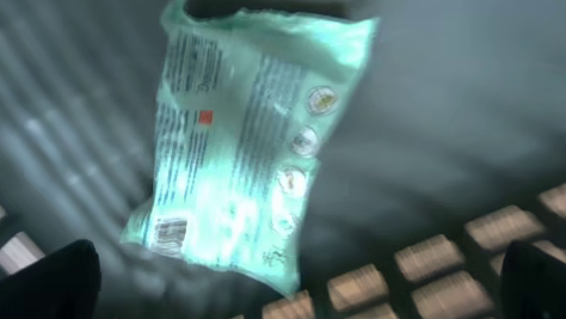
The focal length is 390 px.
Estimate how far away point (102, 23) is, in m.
0.155
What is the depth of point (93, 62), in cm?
16.1
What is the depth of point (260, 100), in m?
0.151
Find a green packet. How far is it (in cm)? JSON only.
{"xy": [263, 68], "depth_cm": 14.7}
